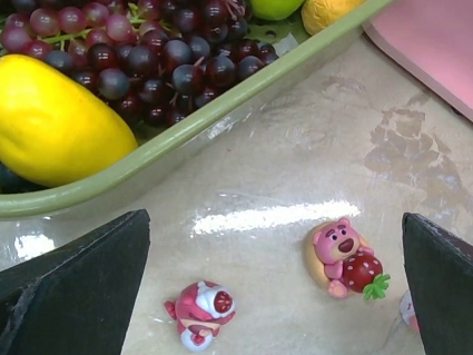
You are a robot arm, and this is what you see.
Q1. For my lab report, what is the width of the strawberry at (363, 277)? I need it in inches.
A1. 1.5

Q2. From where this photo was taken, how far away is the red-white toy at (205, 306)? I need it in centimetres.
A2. 27.8

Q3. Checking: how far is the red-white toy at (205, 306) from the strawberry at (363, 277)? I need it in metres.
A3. 0.115

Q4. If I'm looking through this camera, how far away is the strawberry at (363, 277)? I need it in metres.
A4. 0.319

